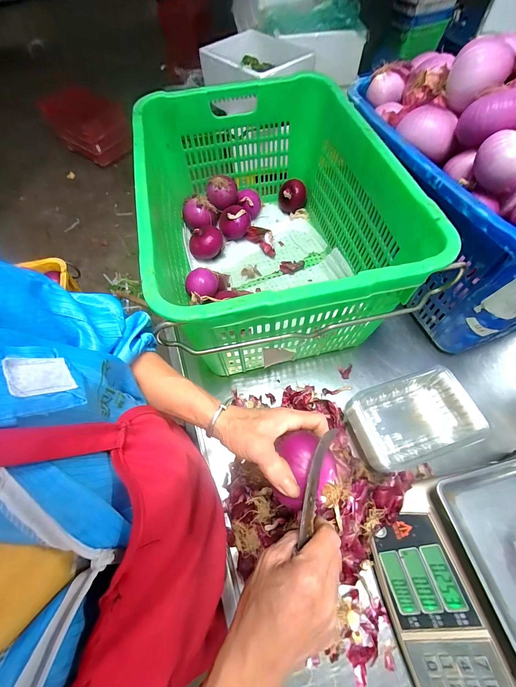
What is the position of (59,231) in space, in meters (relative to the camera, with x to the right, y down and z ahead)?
(-1.282, -0.722, 1.763)

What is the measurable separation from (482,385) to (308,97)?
2.383 feet

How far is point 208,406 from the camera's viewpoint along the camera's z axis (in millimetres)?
300

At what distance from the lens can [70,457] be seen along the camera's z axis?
0.183 m

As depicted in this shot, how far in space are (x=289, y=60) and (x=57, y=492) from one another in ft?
6.153

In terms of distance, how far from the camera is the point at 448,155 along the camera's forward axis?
0.469m

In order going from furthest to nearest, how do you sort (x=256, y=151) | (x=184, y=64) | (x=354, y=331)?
(x=184, y=64), (x=256, y=151), (x=354, y=331)

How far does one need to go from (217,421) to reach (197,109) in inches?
25.60

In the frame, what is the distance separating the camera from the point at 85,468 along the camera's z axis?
0.192 m

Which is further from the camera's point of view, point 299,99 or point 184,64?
point 184,64

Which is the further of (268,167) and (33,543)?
(268,167)

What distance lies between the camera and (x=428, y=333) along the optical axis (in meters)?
0.602

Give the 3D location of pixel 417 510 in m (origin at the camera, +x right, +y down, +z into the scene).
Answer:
(0.237, 0.248, 0.407)

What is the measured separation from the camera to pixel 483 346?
591mm

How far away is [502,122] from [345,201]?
0.277 meters

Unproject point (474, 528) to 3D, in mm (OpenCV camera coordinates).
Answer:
(291, 248, 366)

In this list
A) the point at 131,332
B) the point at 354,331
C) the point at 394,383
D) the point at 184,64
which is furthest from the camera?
the point at 184,64

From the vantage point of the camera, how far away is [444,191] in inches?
16.39

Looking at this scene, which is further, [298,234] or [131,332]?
[298,234]

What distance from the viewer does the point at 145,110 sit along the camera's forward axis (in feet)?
1.756

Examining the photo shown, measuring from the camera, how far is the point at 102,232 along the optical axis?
175.2cm

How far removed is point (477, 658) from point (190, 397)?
474 mm

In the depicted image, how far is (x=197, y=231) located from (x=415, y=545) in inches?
28.92
